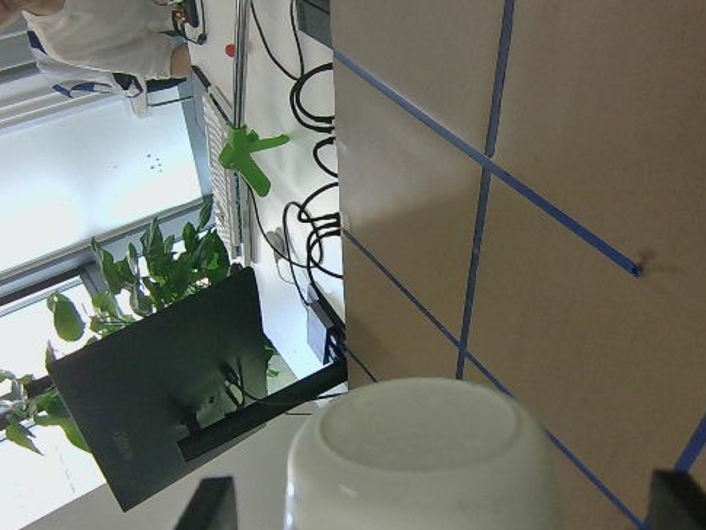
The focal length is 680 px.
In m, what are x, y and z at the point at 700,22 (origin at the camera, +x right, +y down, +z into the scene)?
(0.183, -0.128, 0.343)

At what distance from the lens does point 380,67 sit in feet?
2.06

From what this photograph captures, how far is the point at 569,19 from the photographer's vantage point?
41.7cm

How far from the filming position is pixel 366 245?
818mm

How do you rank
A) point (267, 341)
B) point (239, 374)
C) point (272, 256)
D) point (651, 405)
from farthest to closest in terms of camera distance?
point (267, 341), point (272, 256), point (239, 374), point (651, 405)

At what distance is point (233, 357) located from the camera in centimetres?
115.0

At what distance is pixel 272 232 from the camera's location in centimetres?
131.3

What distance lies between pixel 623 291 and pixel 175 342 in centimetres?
74.2

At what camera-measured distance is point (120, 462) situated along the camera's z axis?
1.15m

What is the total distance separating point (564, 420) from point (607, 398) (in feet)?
0.25

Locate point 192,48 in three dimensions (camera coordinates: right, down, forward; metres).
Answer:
(-0.306, -0.415, 1.304)

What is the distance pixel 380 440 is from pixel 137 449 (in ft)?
3.61

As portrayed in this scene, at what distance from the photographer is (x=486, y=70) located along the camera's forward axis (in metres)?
0.50

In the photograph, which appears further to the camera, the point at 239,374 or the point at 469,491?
the point at 239,374

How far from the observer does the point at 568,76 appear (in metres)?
0.44

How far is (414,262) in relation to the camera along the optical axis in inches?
28.68

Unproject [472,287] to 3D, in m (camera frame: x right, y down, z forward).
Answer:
(0.116, 0.022, 0.651)

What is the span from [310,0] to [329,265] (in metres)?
0.41

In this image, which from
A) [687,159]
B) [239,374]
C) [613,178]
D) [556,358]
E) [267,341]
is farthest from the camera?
[267,341]

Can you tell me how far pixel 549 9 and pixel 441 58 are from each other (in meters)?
0.13

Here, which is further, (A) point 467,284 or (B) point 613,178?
(A) point 467,284

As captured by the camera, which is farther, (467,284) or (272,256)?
(272,256)

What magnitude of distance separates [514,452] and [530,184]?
1.319ft
